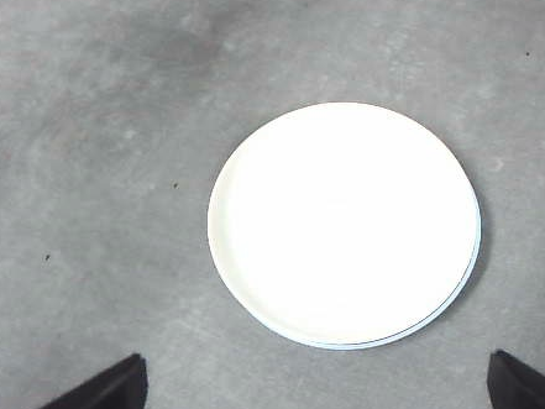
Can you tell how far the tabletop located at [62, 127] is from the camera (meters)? 0.560 meters
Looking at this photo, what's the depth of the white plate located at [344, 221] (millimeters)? 446 millimeters
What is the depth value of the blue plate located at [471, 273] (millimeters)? 408 millimeters
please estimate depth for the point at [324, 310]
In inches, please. 16.1 inches
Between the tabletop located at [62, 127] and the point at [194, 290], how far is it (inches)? 9.0 inches
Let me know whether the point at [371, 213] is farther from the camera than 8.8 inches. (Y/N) Y
